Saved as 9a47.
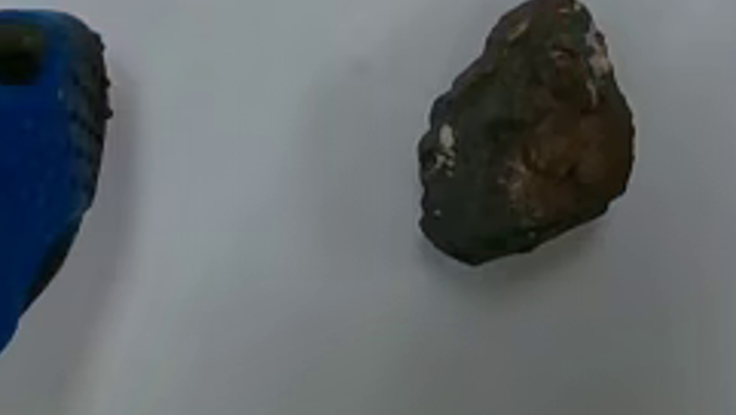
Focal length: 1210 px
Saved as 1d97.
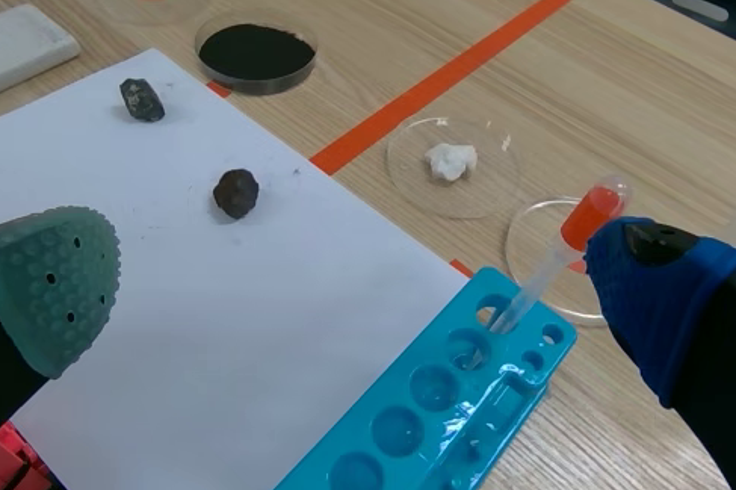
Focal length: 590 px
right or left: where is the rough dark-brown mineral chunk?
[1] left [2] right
1
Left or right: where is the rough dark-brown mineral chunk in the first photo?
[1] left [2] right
2
